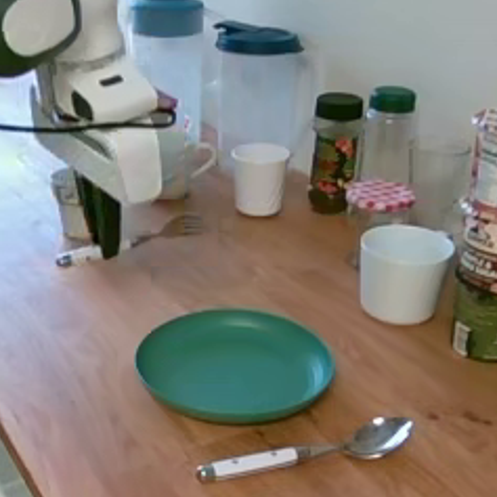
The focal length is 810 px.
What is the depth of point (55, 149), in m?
0.84
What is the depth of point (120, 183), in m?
0.73
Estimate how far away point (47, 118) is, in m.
0.83
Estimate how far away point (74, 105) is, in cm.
71.8
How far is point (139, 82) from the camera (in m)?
0.72
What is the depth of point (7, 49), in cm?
63.3
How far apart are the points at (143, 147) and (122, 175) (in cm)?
3.1
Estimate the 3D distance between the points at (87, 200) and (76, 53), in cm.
16.8
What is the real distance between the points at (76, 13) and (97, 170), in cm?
14.8
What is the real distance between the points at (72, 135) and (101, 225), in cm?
9.4
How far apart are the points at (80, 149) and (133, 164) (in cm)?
8.7
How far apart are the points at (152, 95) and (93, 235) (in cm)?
19.2
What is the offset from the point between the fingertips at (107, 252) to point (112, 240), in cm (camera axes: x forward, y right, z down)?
-2.2, 0.6, -1.0
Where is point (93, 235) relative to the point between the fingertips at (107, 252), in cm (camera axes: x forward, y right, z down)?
-1.4, -1.4, -1.6
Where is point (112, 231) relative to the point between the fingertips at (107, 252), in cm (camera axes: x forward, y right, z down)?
-3.0, 0.7, -1.8
